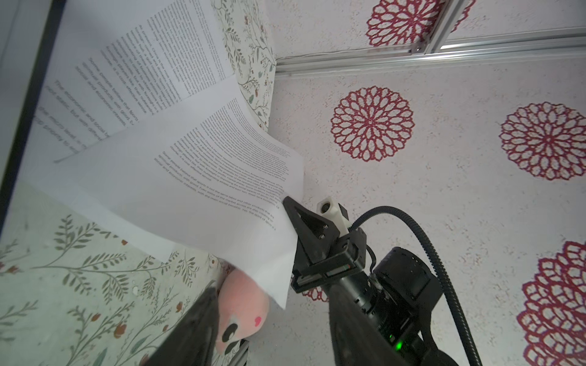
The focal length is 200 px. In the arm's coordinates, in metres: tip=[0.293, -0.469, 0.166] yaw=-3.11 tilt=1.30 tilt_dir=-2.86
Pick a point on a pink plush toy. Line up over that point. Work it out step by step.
Pink plush toy: pixel (243, 300)
Going straight down, the gripper lands at: (45, 248)
Error right in the image ≈ 0.169 m
Error up in the image ≈ -0.167 m
Image right, in the arm's axes = (cos(yaw), sin(yaw)) = (cos(-3.11), sin(-3.11)) = (-1.000, -0.032)
Image up, in the arm's axes = (-sin(yaw), cos(yaw)) = (0.032, -1.000)
Move = error right × image right + error up × image up = 0.169 × (-1.000, -0.032) + (-0.167) × (0.032, -1.000) = (-0.174, 0.162) m
Goal = tip + move = (0.293, -0.469) + (-0.174, 0.162) = (0.119, -0.307) m
Distance to move = √((-0.174)² + 0.162²) = 0.238 m
Lined up already (within 0.02 m)? 0.238 ≥ 0.02, so no
